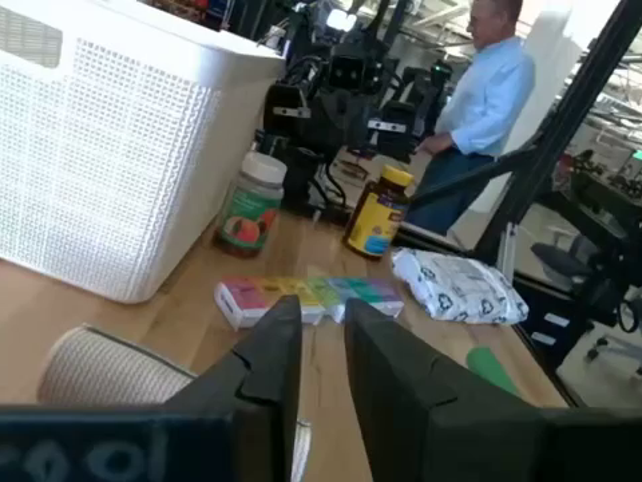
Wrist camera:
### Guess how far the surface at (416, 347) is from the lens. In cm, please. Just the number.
7.8

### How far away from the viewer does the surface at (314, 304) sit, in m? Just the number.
0.435

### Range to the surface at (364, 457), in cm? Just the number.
30.2

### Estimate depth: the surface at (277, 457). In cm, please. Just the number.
6.4

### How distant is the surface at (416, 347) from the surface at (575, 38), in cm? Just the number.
421.0

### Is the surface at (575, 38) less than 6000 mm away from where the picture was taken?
Yes.

